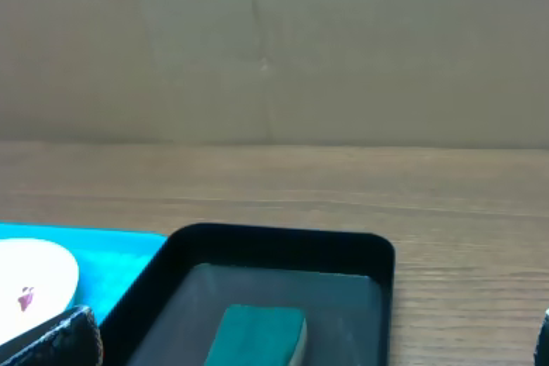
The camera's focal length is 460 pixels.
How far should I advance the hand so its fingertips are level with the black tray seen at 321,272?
9.6in from the fingertips.
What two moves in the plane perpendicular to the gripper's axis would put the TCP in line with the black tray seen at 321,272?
It's 0.1in to the right and 6.8in down.
